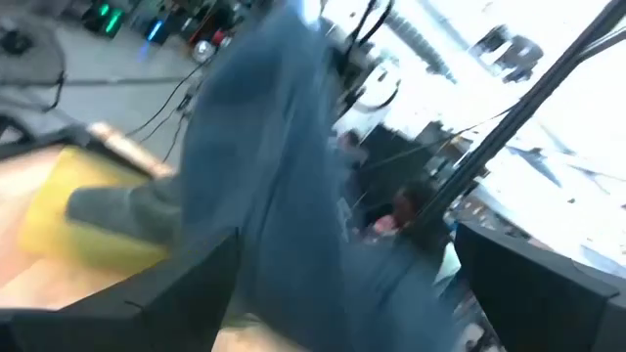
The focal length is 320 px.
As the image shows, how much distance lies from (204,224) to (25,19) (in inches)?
105.32

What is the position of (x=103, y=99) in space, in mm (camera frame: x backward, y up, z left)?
(-2914, 744, 1972)

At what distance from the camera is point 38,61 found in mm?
2034

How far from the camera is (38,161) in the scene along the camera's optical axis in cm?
53.9

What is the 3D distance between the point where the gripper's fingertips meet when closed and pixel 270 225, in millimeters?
28

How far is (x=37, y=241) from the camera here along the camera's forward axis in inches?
15.84

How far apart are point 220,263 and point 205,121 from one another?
7.6 centimetres

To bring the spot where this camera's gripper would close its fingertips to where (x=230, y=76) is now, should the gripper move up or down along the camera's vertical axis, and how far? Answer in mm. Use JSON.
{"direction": "up", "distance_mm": 64}

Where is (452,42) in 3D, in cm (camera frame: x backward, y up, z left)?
(-420.2, 182.9, -182.9)

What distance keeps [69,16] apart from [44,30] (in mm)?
2742

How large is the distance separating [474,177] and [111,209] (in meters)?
0.724

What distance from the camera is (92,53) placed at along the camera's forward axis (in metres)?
3.642

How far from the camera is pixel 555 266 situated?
0.227 ft

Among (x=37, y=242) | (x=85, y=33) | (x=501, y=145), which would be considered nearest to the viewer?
(x=37, y=242)

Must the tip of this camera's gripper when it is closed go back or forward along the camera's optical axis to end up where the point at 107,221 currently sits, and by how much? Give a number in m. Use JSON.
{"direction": "forward", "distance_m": 0.345}

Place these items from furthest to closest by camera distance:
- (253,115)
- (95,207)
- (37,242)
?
(95,207), (37,242), (253,115)

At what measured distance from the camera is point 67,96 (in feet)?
8.306

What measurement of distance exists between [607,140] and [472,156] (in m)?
4.085

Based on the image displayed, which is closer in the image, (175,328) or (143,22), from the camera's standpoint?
(175,328)

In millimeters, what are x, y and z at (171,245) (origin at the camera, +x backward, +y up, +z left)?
(-474, -100, 216)

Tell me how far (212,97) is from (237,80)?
1.4 cm

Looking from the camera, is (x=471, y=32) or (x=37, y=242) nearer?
(x=37, y=242)

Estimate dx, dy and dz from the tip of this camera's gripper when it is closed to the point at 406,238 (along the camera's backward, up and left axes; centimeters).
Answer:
(-65.7, -12.3, -21.0)

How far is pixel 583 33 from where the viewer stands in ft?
2.198

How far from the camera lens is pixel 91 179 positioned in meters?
0.534

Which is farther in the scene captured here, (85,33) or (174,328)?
(85,33)

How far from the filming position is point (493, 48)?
3747mm
